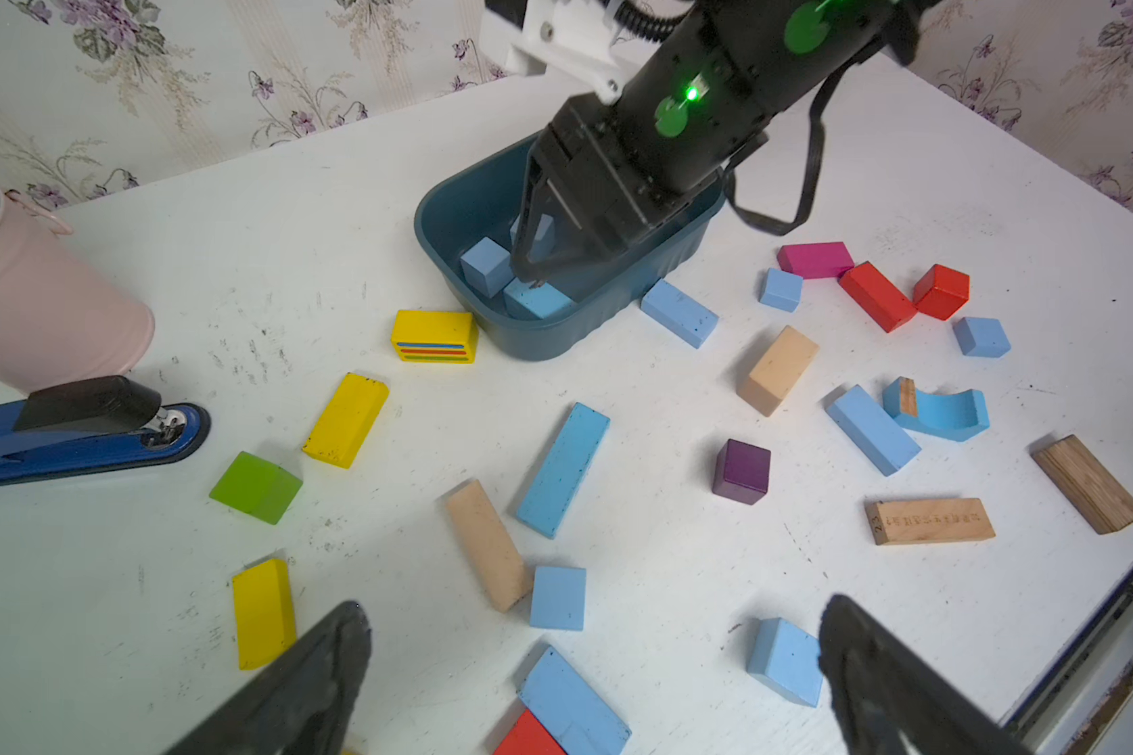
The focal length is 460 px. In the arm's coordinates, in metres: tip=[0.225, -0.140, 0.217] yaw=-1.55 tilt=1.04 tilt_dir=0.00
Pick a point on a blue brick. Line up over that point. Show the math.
Blue brick: at (548, 497)
Where the gripper would land: (589, 656)
Offset right in the picture: about -0.028 m
Offset up in the picture: about 0.084 m
Picture right, in the arm's axes = (cos(yaw), sin(yaw)) = (cos(-1.55), sin(-1.55)) = (0.021, -1.000)
Picture up, in the arm's axes = (-sin(yaw), cos(yaw)) = (1.000, 0.021)
Move = offset right * picture right + offset up * picture up = -0.028 * (0.021, -1.000) + 0.084 * (1.000, 0.021) = (0.083, 0.030) m
Target = tip + move = (0.225, -0.140) + (0.083, 0.030) = (0.308, -0.110) m
Length of the move = sqrt(0.083^2 + 0.030^2) = 0.088 m
Lined up before the move (within 0.02 m)? 0.088 >= 0.02, so no
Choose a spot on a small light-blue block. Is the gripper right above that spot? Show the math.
Small light-blue block: at (787, 649)
Where the gripper would land: (589, 656)
Offset right in the picture: about 0.108 m
Offset up in the picture: about 0.002 m
Picture right, in the arm's axes = (cos(yaw), sin(yaw)) = (cos(-1.55), sin(-1.55)) = (0.021, -1.000)
Picture up, in the arm's axes = (-sin(yaw), cos(yaw)) = (1.000, 0.021)
Move = offset right * picture right + offset up * picture up = 0.108 * (0.021, -1.000) + 0.002 * (1.000, 0.021) = (0.004, -0.108) m
Target = tip + move = (0.225, -0.140) + (0.004, -0.108) = (0.229, -0.248) m
Length of the move = sqrt(0.004^2 + (-0.108)^2) = 0.108 m
Lined up (within 0.02 m)? 0.108 >= 0.02, so no
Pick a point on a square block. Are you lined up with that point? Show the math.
Square block: at (255, 486)
Where the gripper would land: (589, 656)
Offset right in the picture: about -0.207 m
Offset up in the picture: about 0.084 m
Picture right, in the arm's axes = (cos(yaw), sin(yaw)) = (cos(-1.55), sin(-1.55)) = (0.021, -1.000)
Picture up, in the arm's axes = (-sin(yaw), cos(yaw)) = (1.000, 0.021)
Move = offset right * picture right + offset up * picture up = -0.207 * (0.021, -1.000) + 0.084 * (1.000, 0.021) = (0.080, 0.209) m
Target = tip + move = (0.225, -0.140) + (0.080, 0.209) = (0.305, 0.069) m
Length of the move = sqrt(0.080^2 + 0.209^2) = 0.224 m
Lined up (within 0.02 m)? 0.224 >= 0.02, so no
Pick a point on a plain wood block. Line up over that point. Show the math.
Plain wood block: at (1089, 486)
Where the gripper would land: (589, 656)
Offset right in the picture: about 0.351 m
Offset up in the picture: about 0.094 m
Picture right, in the arm's axes = (cos(yaw), sin(yaw)) = (cos(-1.55), sin(-1.55)) = (0.021, -1.000)
Picture up, in the arm's axes = (-sin(yaw), cos(yaw)) = (1.000, 0.021)
Move = offset right * picture right + offset up * picture up = 0.351 * (0.021, -1.000) + 0.094 * (1.000, 0.021) = (0.101, -0.349) m
Target = tip + move = (0.225, -0.140) + (0.101, -0.349) = (0.326, -0.489) m
Length of the move = sqrt(0.101^2 + (-0.349)^2) = 0.363 m
Lined up before the move (within 0.02 m)? 0.363 >= 0.02, so no
